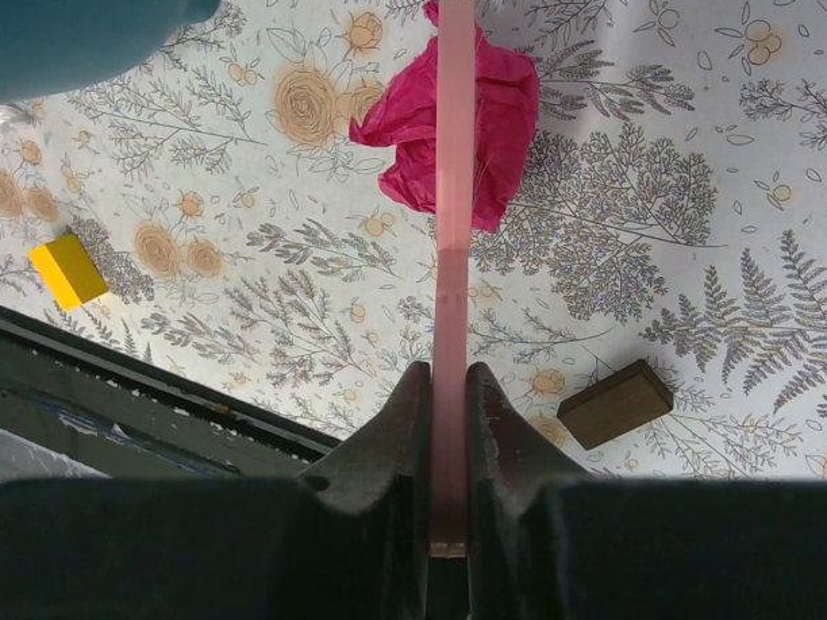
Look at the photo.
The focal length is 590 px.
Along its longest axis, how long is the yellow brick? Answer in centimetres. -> approximately 5.0 cm
